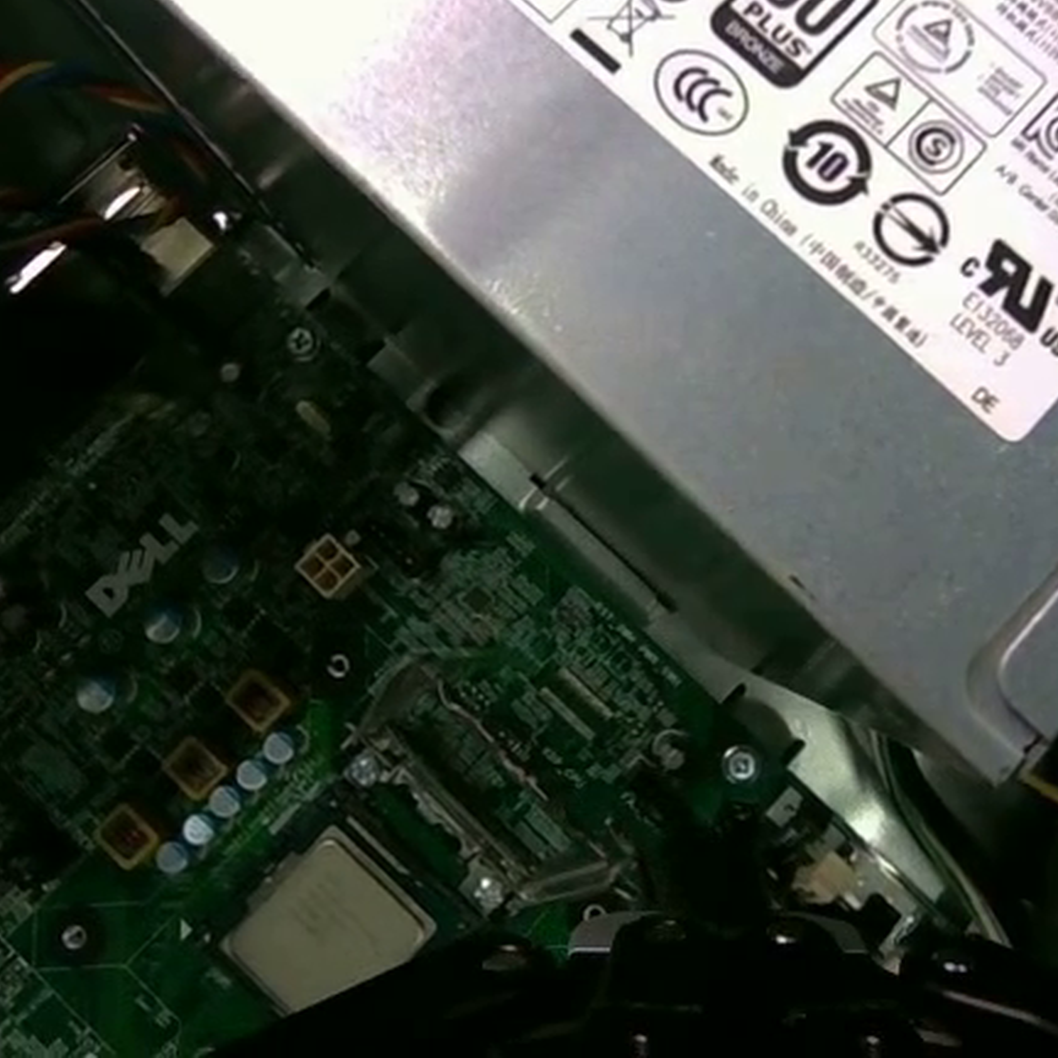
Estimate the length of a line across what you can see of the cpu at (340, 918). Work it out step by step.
Physical size ≈ 3.3 cm
Opposite edges: (266, 993), (386, 873)
Size in the image = √((386 - 266)² + (993 - 873)²) = 170 px
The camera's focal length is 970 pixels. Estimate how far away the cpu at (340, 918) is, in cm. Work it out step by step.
Depth = focal length · physical size / size in the image = 970 · 3.3 / 170 = 18.8 cm
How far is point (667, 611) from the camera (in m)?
0.22
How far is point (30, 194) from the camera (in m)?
0.17
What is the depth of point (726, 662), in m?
0.22
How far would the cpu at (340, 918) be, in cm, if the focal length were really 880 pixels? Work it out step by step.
Depth = focal length · physical size / size in the image = 880 · 3.3 / 170 = 17.1 cm
